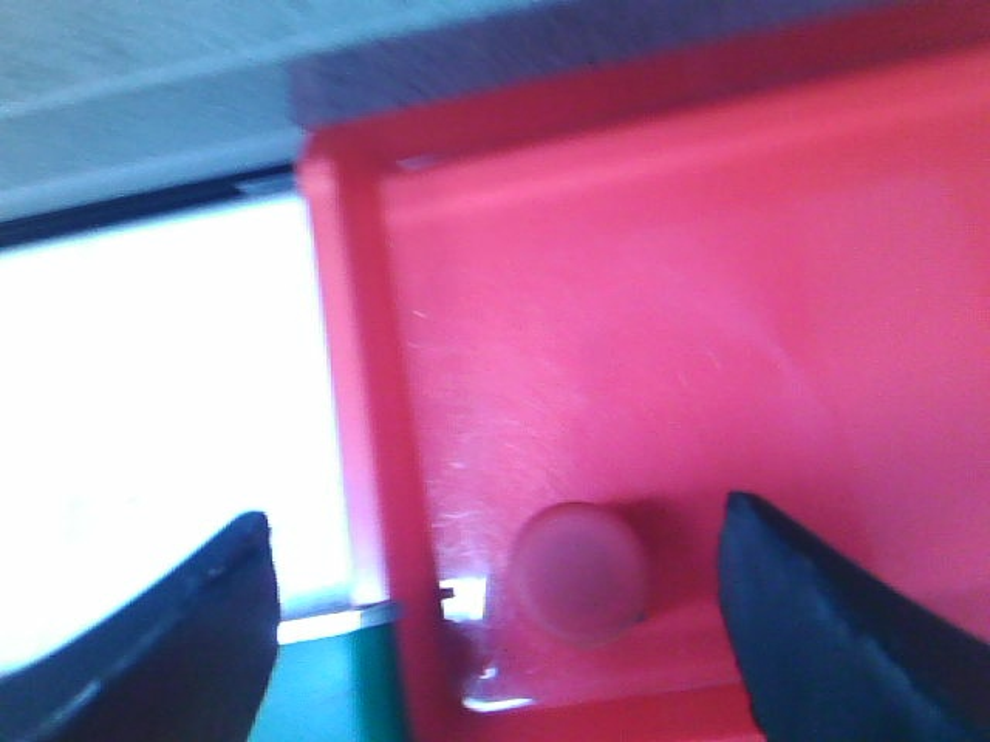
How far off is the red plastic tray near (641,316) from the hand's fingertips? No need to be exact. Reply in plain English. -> The red plastic tray near (641,316) lies roughly 20 cm from the fingertips.
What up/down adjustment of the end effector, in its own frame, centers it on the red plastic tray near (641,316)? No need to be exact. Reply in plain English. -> The TCP, moving up or down in the gripper's own frame to center on the red plastic tray near (641,316), needs to go 2 cm down.
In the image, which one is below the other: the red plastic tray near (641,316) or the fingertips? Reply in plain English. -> In the image, the fingertips are below the red plastic tray near (641,316).
